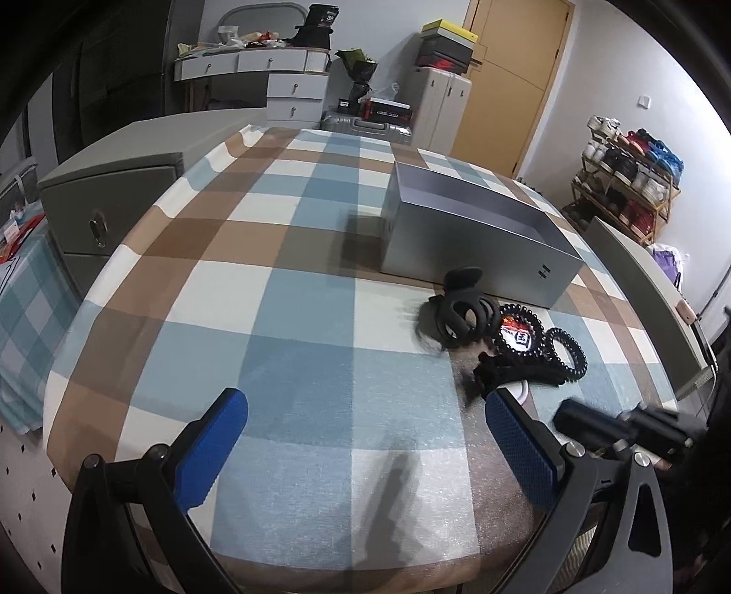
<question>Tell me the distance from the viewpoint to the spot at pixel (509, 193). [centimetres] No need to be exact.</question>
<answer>48 cm</answer>
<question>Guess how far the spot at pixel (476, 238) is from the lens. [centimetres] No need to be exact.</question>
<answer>19 cm</answer>
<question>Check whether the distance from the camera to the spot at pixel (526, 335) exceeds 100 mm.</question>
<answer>yes</answer>
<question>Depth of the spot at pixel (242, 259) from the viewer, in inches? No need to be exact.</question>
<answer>8 in</answer>
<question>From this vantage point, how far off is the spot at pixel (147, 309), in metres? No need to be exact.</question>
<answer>0.15 m</answer>
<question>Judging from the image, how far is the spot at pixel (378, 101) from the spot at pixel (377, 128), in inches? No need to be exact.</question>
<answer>6 in</answer>
